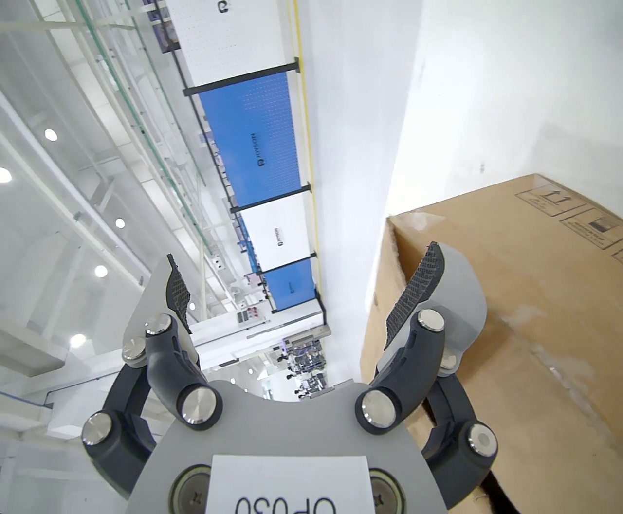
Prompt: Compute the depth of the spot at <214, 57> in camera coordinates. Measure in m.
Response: 2.08 m.

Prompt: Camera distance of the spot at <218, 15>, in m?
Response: 1.89 m.

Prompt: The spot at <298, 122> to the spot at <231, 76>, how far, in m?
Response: 0.84 m.

